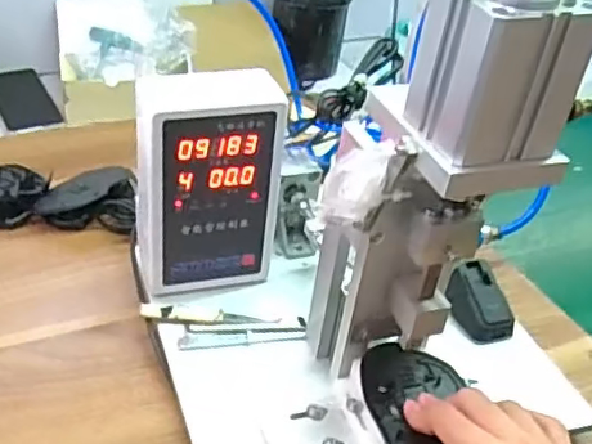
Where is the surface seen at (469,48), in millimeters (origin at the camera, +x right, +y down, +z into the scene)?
(81, -82, 355)

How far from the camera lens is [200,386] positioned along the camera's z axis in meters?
0.534

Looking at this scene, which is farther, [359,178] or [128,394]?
[128,394]

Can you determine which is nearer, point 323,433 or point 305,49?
point 323,433

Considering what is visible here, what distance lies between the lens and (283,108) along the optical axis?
1.798ft

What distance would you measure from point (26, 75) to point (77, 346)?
0.542 m

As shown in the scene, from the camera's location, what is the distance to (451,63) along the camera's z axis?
0.370m

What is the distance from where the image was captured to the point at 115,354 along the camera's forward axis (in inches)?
23.13

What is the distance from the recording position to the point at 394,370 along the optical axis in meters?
0.518

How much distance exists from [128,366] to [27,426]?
9.5 cm

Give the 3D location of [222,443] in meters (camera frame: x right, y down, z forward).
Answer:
(-0.051, 0.154, 0.492)

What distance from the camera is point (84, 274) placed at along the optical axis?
2.180ft

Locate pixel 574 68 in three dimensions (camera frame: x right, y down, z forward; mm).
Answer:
(132, -73, 365)

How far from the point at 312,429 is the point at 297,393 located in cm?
3.2

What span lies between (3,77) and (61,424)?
617mm

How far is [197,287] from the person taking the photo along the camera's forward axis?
24.67 inches

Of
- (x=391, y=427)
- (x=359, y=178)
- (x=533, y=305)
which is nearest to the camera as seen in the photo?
(x=359, y=178)

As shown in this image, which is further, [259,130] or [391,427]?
[259,130]

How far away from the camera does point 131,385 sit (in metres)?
0.561

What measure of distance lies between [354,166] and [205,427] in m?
0.215

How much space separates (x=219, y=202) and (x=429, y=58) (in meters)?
0.247

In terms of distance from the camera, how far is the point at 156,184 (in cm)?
54.6

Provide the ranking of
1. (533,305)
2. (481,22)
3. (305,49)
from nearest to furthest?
1. (481,22)
2. (533,305)
3. (305,49)
